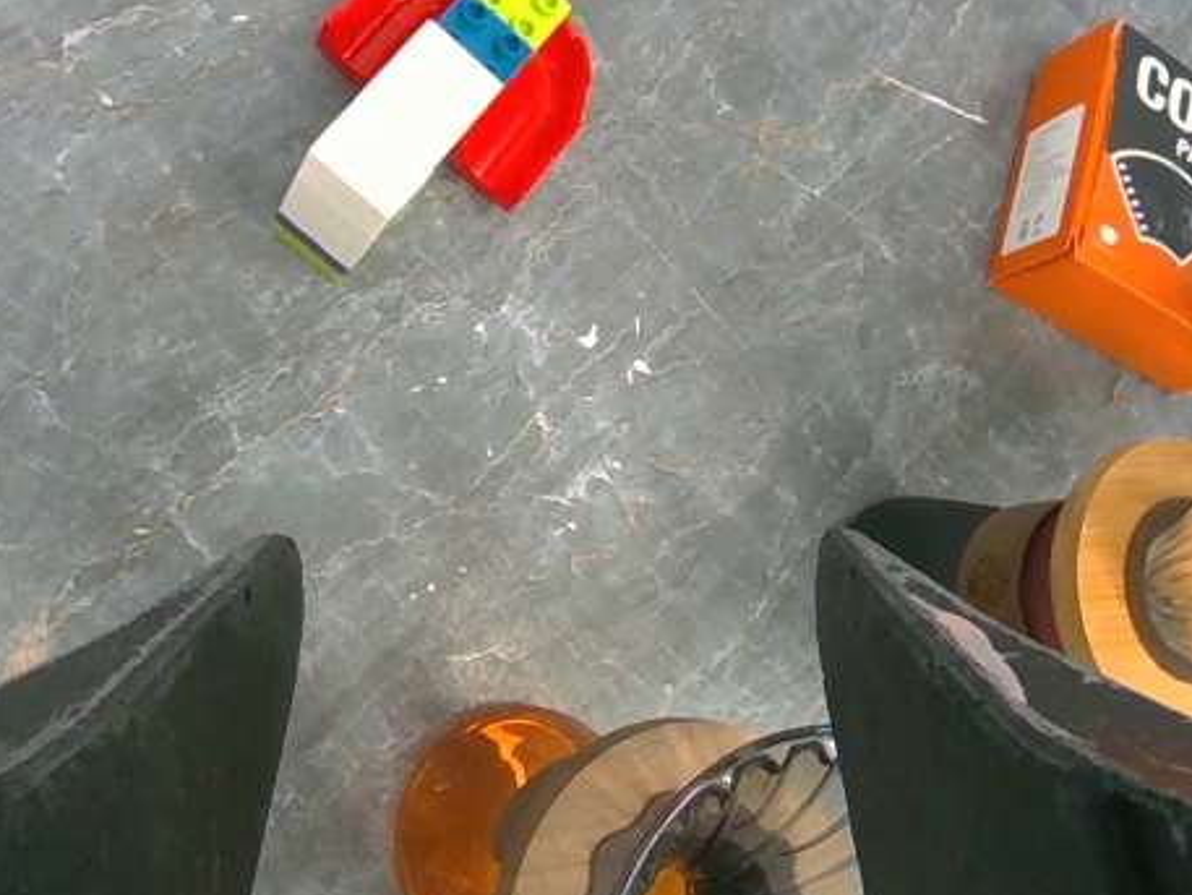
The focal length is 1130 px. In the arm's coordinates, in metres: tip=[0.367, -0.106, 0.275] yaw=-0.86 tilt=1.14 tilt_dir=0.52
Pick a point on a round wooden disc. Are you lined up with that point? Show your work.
Round wooden disc: pixel (1162, 470)
Where the gripper would land, going straight down: (279, 625)
Gap right in the picture ~ 0.260 m
Gap up in the picture ~ 0.045 m
Picture right, in the arm's axes = (cos(yaw), sin(yaw)) = (cos(-0.86), sin(-0.86)) = (0.652, -0.758)
Picture up, in the arm's axes = (-sin(yaw), cos(yaw)) = (0.758, 0.652)
Move = gap right * picture right + gap up * picture up = 0.260 * (0.652, -0.758) + 0.045 * (0.758, 0.652) = (0.204, -0.168) m
New position = tip + move = (0.367, -0.106) + (0.204, -0.168) = (0.571, -0.274) m
Length of the move = sqrt(0.204**2 + (-0.168)**2) = 0.264 m
Lined up (within 0.02 m)? 0.264 >= 0.02, so no
